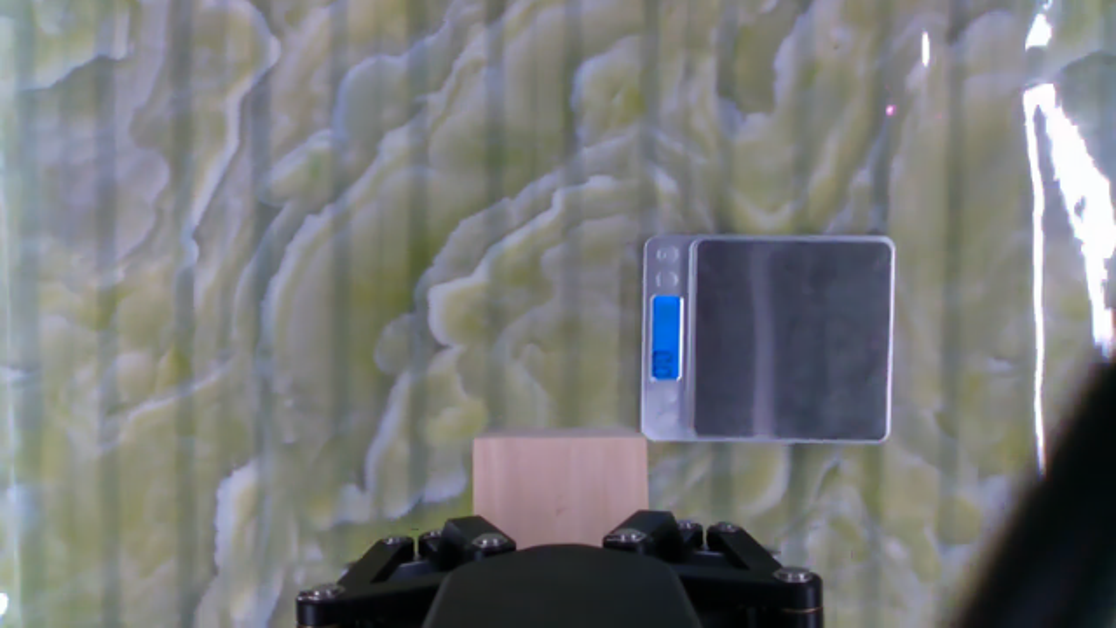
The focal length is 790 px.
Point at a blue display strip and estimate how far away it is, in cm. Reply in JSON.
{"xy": [665, 304], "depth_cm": 40.6}
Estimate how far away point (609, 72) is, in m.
0.409
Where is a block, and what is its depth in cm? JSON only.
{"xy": [529, 470], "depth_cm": 18.6}
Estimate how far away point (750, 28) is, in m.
0.409
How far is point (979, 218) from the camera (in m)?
0.415
